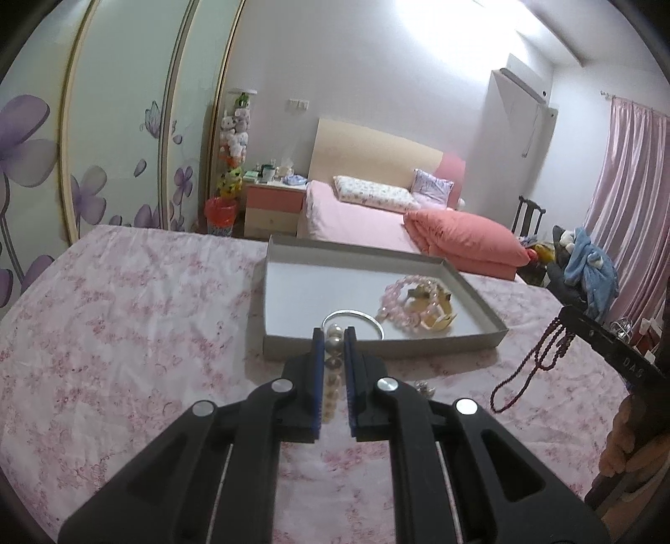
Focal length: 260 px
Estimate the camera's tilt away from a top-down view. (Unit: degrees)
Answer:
60
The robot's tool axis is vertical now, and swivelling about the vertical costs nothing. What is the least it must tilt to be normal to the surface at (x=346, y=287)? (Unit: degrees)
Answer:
0
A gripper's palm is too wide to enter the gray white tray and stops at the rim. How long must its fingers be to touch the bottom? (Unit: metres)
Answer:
0.03
